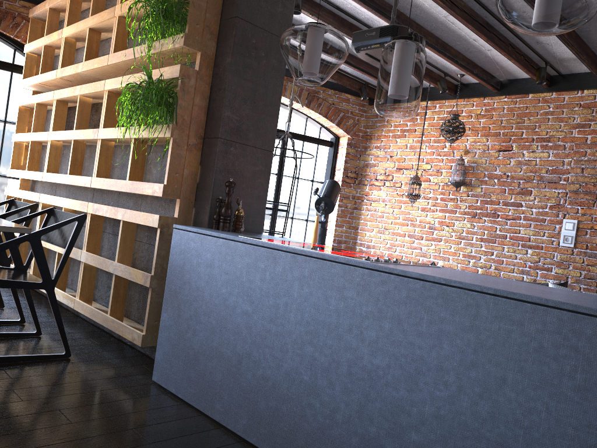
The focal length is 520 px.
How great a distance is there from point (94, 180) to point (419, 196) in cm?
361

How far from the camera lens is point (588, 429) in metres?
1.28

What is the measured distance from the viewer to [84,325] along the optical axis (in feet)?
12.1

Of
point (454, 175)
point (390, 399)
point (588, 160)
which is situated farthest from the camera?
point (454, 175)

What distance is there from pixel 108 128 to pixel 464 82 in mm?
3949

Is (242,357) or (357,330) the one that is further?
(242,357)

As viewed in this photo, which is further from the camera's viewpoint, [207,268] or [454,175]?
[454,175]

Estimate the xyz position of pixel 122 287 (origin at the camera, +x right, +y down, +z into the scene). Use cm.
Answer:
(-109, 37, 318)

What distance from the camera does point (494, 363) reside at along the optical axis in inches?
57.4

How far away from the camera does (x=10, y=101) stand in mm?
37479

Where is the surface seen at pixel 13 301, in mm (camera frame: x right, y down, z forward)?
(-2249, 587, 4075)

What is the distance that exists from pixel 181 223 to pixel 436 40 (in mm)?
2972

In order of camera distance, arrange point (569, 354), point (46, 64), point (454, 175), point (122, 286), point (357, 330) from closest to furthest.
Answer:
1. point (569, 354)
2. point (357, 330)
3. point (122, 286)
4. point (46, 64)
5. point (454, 175)

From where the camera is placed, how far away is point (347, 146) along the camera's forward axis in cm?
666

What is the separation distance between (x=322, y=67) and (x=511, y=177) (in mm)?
3466

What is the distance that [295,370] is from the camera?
1995 millimetres

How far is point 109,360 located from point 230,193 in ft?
4.01

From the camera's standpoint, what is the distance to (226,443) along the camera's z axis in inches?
84.0

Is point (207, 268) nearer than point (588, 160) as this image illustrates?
Yes

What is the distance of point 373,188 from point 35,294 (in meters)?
4.00

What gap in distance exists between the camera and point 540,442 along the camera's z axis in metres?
1.36

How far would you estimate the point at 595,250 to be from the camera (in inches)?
186

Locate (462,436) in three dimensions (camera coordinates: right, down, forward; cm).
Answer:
(48, 61, 151)
